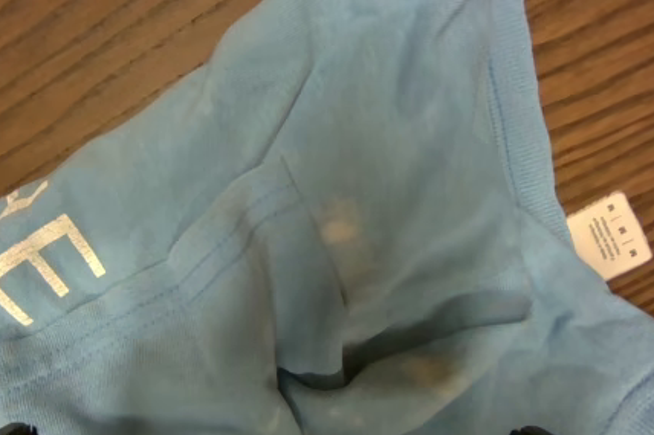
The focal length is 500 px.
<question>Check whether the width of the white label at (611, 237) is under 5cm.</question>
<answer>yes</answer>
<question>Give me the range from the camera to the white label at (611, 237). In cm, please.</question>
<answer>17.0cm</answer>
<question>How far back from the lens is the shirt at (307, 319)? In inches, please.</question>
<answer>6.3in</answer>
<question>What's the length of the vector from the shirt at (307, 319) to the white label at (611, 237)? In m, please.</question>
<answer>0.110m</answer>
